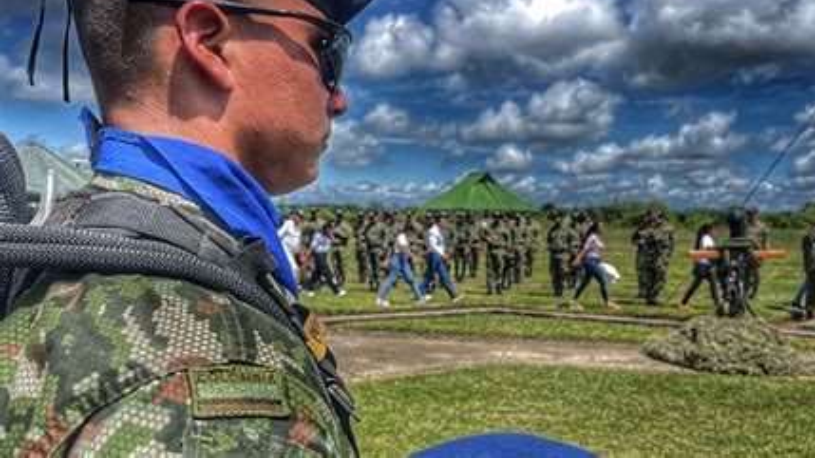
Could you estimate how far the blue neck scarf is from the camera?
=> The camera is 96.3 cm from the blue neck scarf.
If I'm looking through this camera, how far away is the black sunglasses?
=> I'd say 99.9 cm.
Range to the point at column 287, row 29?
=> The point at column 287, row 29 sits about 98.2 cm away.
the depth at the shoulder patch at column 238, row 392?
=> That's 91.0 cm.
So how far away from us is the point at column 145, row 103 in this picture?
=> Depth: 97.5 cm.
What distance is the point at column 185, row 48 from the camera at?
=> I'd estimate 97.0 cm.
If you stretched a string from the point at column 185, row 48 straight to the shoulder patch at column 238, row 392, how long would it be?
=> Estimated: 26.1 cm.
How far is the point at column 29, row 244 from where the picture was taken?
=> Roughly 93.5 cm.
